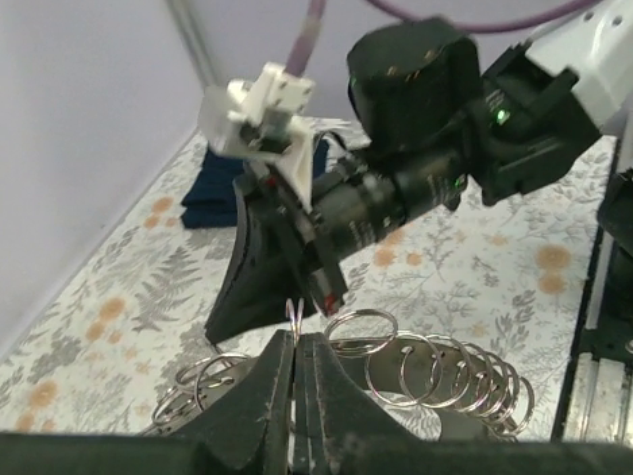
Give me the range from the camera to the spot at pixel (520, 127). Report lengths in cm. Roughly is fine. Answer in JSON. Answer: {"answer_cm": 33}
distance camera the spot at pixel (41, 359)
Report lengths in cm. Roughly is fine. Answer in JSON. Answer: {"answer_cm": 71}
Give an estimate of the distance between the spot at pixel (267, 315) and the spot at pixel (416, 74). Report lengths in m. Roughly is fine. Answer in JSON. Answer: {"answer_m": 0.18}
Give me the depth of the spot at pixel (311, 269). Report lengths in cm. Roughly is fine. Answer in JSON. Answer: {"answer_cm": 33}
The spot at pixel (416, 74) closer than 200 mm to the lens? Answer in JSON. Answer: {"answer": false}
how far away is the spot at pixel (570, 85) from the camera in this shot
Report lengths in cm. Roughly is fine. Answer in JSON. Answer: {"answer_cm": 32}
